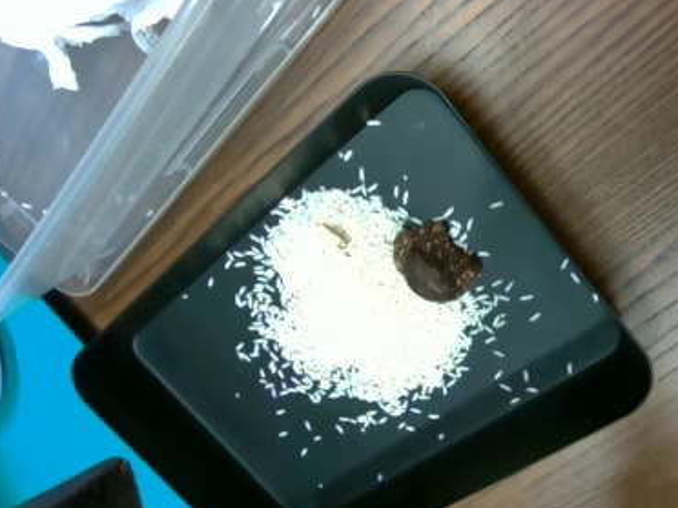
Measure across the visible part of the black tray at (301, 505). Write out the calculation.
Actual size ~ 19.9 cm
Opposite edges: (230, 211), (481, 487)
Size in the image = sqrt((481 - 230)**2 + (487 - 211)**2) = 373 px
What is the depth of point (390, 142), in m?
0.28
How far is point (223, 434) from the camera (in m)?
0.38
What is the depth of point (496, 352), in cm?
31.3
